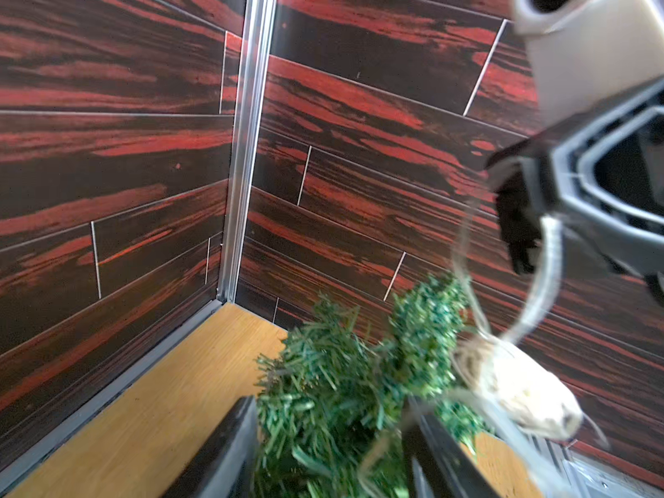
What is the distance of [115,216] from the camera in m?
0.338

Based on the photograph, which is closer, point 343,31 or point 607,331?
point 343,31

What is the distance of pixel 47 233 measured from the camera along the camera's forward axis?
0.893ft

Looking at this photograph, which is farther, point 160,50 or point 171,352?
point 171,352

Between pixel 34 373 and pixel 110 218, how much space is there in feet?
0.609

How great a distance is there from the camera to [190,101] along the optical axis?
1.282ft

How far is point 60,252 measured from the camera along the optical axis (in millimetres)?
290

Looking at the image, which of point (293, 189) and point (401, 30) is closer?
point (401, 30)

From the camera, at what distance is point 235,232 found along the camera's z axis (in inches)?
23.51

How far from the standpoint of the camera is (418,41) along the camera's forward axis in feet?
1.365

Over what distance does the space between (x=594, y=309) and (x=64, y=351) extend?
2.549 feet

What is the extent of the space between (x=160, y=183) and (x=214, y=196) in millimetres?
135

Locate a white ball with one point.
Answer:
[533,396]

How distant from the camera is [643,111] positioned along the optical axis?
0.342ft

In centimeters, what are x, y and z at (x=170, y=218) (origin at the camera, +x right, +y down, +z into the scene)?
(-25.4, -4.5, 43.2)

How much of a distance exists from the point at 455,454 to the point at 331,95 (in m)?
0.505

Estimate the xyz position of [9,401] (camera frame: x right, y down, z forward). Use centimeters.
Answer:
(-35.5, 15.7, 29.5)

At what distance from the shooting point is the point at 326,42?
453 mm
